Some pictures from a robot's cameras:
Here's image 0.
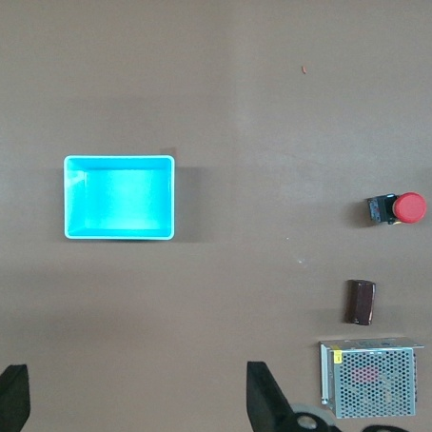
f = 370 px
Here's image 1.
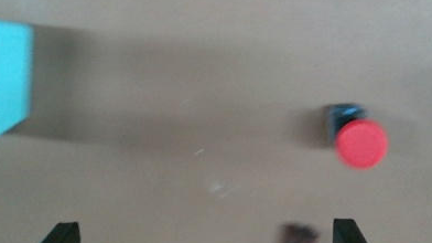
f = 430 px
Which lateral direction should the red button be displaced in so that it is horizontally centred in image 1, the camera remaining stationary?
left
